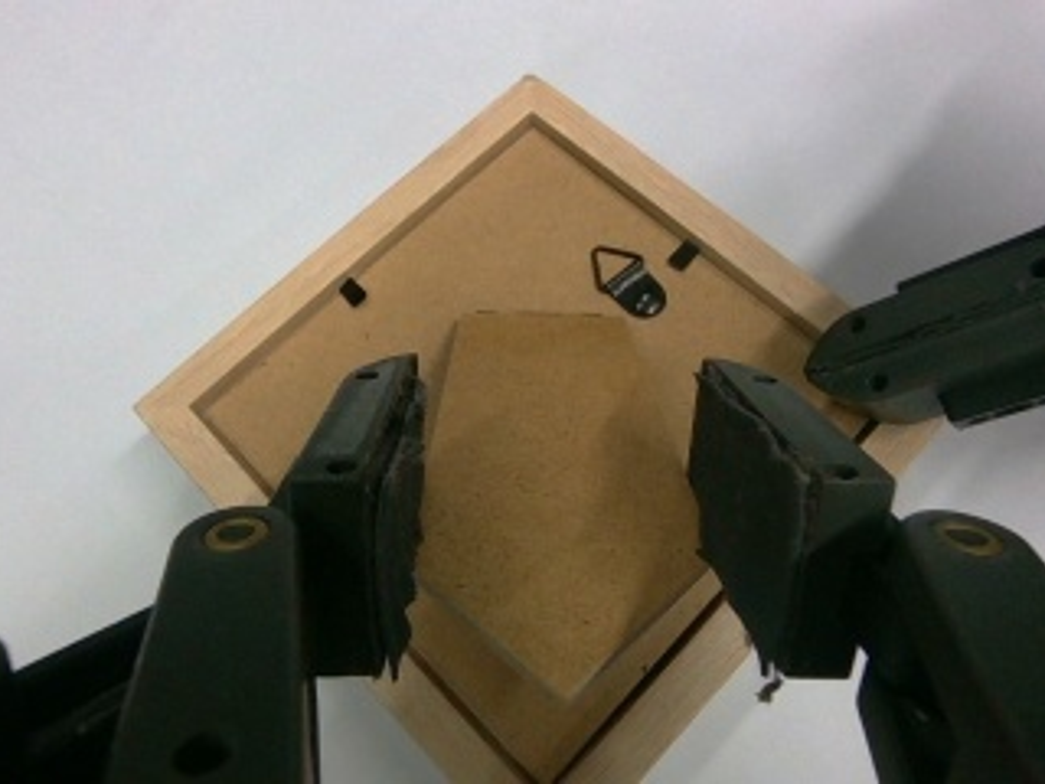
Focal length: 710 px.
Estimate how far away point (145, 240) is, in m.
0.199
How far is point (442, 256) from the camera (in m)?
0.160
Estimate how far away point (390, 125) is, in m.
0.207
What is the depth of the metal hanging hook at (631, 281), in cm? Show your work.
Actual size ≈ 2.0 cm
Edge pixels: (591, 250), (664, 307)
Apparent size = √((664 - 591)² + (307 - 250)²) = 93 px
Depth = focal length × actual size / apparent size = 710 × 2.0 / 93 = 15.3 cm
